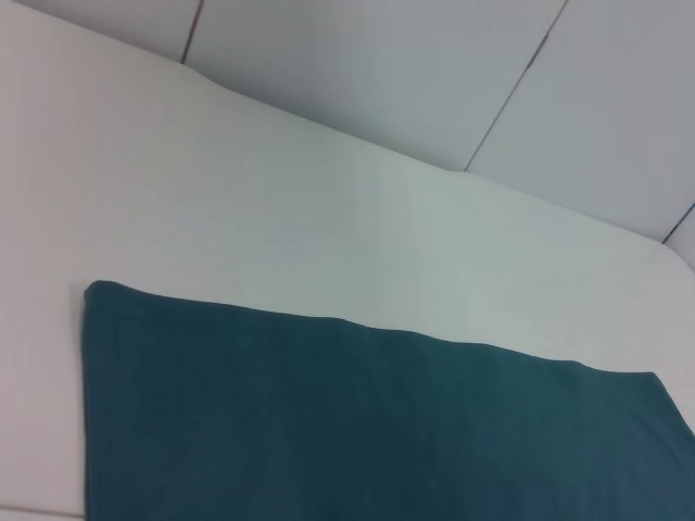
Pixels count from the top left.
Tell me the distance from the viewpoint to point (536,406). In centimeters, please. 51.3 cm
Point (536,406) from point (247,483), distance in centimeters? 26.2 cm
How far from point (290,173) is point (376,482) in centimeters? 35.8 cm
